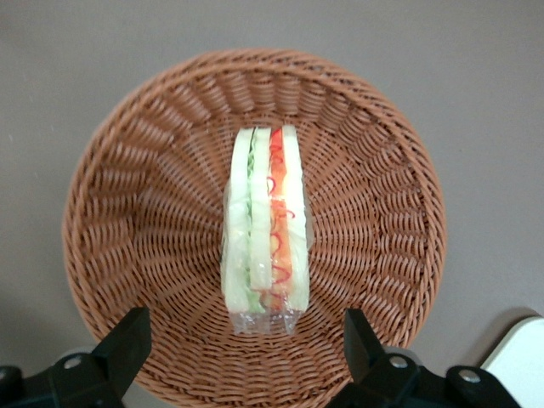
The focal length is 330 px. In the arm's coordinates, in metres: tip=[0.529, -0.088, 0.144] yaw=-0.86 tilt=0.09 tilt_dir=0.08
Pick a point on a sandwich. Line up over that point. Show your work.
Sandwich: pixel (265, 224)
Where the gripper would land: (250, 304)
Error right in the picture ≈ 0.010 m
Error up in the picture ≈ 0.039 m
Picture right, in the arm's axes = (cos(yaw), sin(yaw)) = (cos(-0.86), sin(-0.86)) = (0.652, -0.758)
Picture up, in the arm's axes = (-sin(yaw), cos(yaw)) = (0.758, 0.652)
Move = error right · picture right + error up · picture up = 0.010 · (0.652, -0.758) + 0.039 · (0.758, 0.652) = (0.036, 0.018) m
Target = tip + move = (0.529, -0.088) + (0.036, 0.018) = (0.565, -0.070) m
Distance to move = √(0.036² + 0.018²) = 0.040 m
Already lined up (within 0.02 m)? 0.040 ≥ 0.02, so no
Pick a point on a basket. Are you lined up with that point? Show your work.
Basket: pixel (127, 213)
Where the gripper would land: (250, 304)
Error right in the picture ≈ -0.105 m
Error up in the picture ≈ 0.039 m
Picture right, in the arm's axes = (cos(yaw), sin(yaw)) = (cos(-0.86), sin(-0.86)) = (0.652, -0.758)
Picture up, in the arm's axes = (-sin(yaw), cos(yaw)) = (0.758, 0.652)
Move = error right · picture right + error up · picture up = -0.105 · (0.652, -0.758) + 0.039 · (0.758, 0.652) = (-0.039, 0.105) m
Target = tip + move = (0.529, -0.088) + (-0.039, 0.105) = (0.490, 0.017) m
Distance to move = √((-0.039)² + 0.105²) = 0.112 m
Lined up (within 0.02 m)? 0.112 ≥ 0.02, so no
